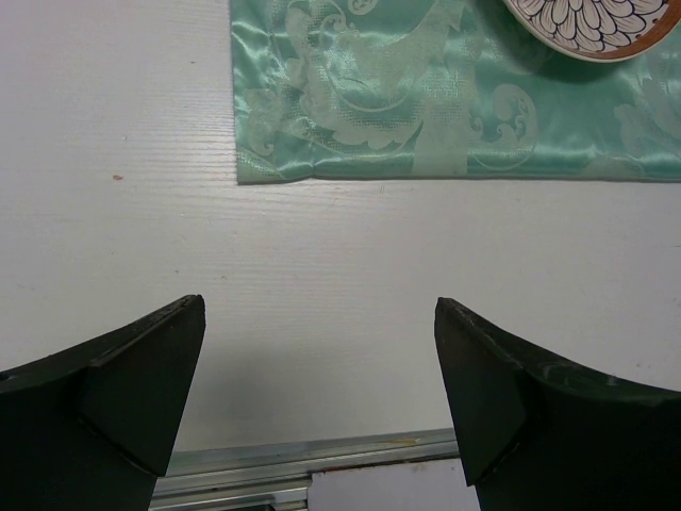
additional distance the spot at <445, 179> beyond the spot at <130, 348>: 25.3 cm
the spot at <152, 195> camera depth: 30.6 cm
the metal rail @ <320, 452> depth value: 33.8 cm
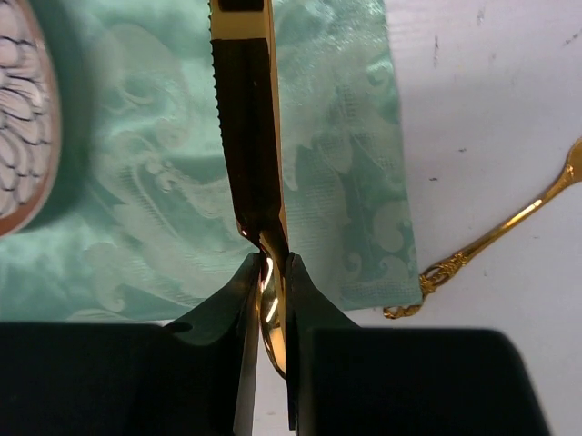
additional distance the spot at <77, 318> beyond the spot at <27, 150>: 5.0 cm
the spot at <219, 237> camera depth: 23.8 cm
the knife @ <247, 136> depth value: 11.3 cm
